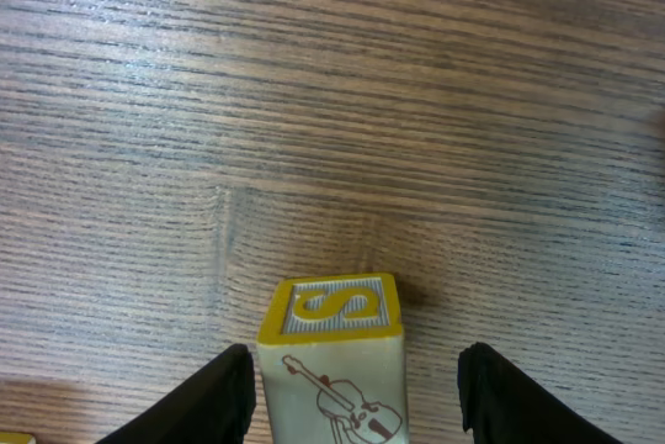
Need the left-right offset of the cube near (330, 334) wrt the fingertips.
left by 5 millimeters
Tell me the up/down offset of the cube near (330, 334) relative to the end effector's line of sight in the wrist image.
up by 18 millimeters
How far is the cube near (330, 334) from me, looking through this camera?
79 millimeters
